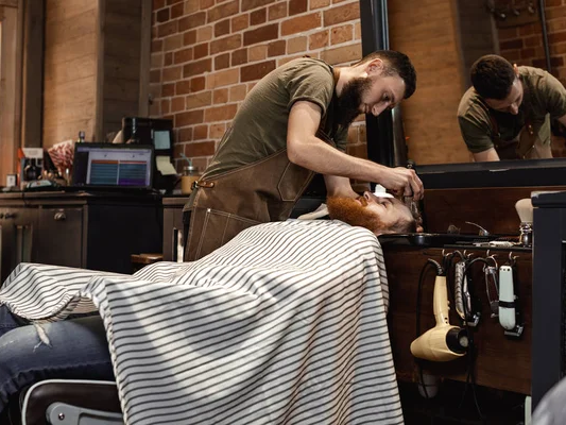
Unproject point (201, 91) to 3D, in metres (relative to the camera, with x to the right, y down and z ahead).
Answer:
(-0.45, -0.66, 3.90)

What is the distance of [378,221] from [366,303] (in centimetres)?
50

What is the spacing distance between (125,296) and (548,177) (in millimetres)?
1410

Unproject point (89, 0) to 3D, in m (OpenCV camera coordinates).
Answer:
(-1.25, -1.37, 4.58)

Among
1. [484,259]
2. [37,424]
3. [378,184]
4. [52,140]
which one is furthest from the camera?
[52,140]

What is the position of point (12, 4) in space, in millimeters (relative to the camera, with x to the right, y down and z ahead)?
(-2019, -1548, 5288)

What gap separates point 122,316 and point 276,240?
61 cm

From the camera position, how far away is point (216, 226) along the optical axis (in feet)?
8.36

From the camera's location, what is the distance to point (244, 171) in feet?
8.30

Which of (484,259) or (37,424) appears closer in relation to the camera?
(37,424)

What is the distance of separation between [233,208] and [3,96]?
345cm

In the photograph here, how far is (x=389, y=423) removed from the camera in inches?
68.2

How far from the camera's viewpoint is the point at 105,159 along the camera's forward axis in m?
3.82

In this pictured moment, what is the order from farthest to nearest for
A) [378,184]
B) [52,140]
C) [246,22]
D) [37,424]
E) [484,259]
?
[52,140] > [246,22] > [378,184] > [484,259] > [37,424]

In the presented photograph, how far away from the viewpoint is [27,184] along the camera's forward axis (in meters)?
4.29

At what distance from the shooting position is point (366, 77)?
2.49 meters

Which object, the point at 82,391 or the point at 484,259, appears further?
the point at 484,259

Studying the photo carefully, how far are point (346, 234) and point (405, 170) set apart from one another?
1.79 ft

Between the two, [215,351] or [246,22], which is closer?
[215,351]

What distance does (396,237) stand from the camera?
6.91 feet

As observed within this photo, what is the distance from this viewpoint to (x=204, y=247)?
8.31 feet

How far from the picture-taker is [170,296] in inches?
58.6

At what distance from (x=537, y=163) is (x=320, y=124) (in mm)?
761
